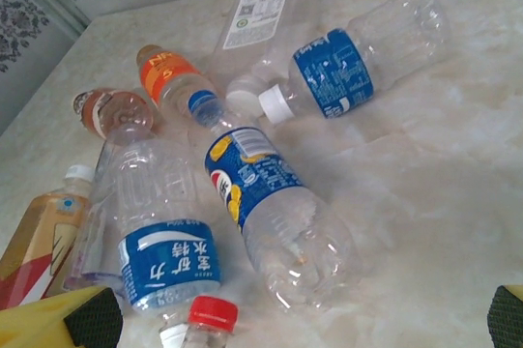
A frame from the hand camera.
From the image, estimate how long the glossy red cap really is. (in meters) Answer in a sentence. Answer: Along its longest axis, the glossy red cap measures 0.029 m.
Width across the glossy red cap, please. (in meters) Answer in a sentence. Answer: The width across the glossy red cap works out to 0.016 m.
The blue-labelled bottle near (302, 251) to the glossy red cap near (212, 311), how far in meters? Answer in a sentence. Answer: In the real scene, the blue-labelled bottle near (302, 251) and the glossy red cap near (212, 311) are separated by 0.069 m, point to point.
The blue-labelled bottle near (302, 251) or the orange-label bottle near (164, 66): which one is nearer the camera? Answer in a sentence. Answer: Between the blue-labelled bottle near (302, 251) and the orange-label bottle near (164, 66), the lens is nearest to the blue-labelled bottle.
